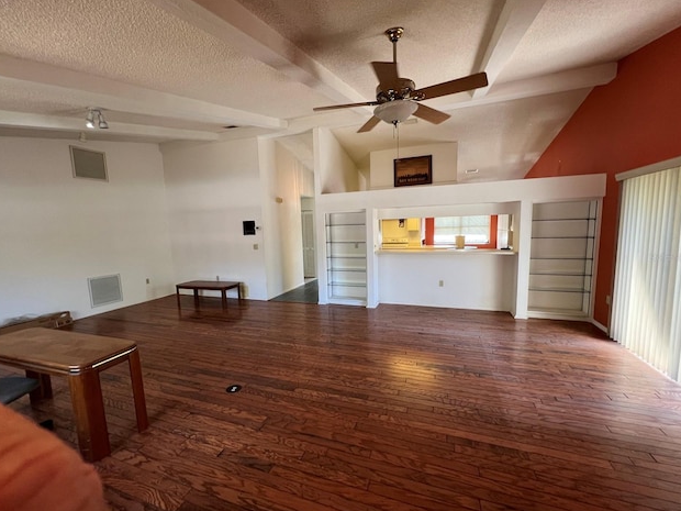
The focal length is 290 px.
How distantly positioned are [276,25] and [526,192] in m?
3.87

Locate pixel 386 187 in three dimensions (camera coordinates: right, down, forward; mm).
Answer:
(993, -1488, 6353)

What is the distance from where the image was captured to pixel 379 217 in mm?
5328

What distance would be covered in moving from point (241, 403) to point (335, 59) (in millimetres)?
3601

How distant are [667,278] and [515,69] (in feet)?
9.36

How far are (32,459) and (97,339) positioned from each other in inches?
75.8

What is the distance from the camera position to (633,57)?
3.25 m

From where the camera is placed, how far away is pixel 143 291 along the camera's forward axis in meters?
6.12

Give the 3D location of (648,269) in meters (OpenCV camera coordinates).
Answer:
(3.26, 0.15, 3.08)

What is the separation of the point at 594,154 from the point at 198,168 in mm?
7040

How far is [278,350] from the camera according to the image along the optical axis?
11.8 feet

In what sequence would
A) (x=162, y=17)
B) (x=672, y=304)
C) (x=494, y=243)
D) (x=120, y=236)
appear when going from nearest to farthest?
(x=162, y=17)
(x=672, y=304)
(x=120, y=236)
(x=494, y=243)

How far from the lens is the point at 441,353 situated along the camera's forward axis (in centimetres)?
337

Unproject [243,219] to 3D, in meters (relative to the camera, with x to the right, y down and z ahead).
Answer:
(-2.03, -0.76, 6.05)

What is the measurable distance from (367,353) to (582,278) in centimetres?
359

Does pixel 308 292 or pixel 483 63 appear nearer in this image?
pixel 483 63

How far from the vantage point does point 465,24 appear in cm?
268

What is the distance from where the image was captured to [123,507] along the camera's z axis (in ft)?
5.18

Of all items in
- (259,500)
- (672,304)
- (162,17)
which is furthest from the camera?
(672,304)

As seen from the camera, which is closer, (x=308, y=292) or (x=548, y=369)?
(x=548, y=369)

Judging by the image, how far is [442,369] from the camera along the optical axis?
9.82 feet

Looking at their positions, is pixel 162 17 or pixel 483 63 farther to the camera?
pixel 483 63

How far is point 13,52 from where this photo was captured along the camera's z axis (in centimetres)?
259
